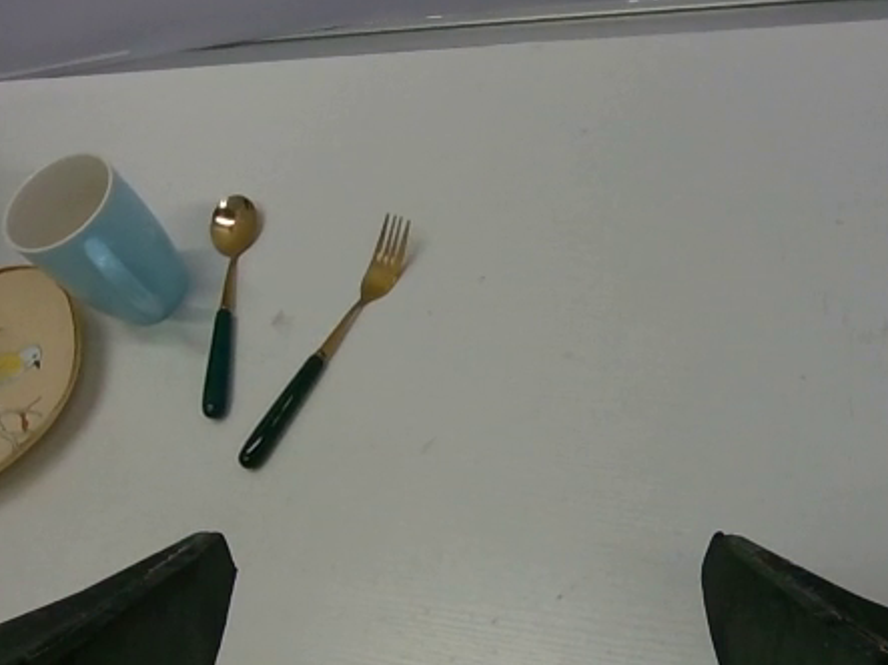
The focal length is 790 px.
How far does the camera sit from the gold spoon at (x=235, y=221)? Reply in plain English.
Depth: 56.6 cm.

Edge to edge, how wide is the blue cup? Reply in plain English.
I'd estimate 7.5 cm.

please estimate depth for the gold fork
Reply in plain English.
About 52.0 cm.

